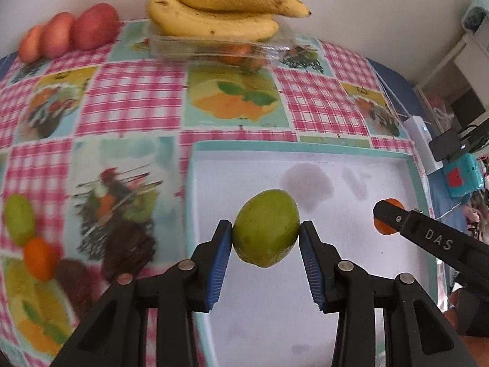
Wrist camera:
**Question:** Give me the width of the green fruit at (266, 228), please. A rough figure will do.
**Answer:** Somewhere near 35 mm.

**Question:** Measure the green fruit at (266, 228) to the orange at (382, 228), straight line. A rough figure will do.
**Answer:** Looks like 117 mm.

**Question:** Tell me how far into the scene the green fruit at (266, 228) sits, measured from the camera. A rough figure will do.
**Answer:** The depth is 102 mm.

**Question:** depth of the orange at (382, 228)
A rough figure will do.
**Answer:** It's roughly 156 mm from the lens.

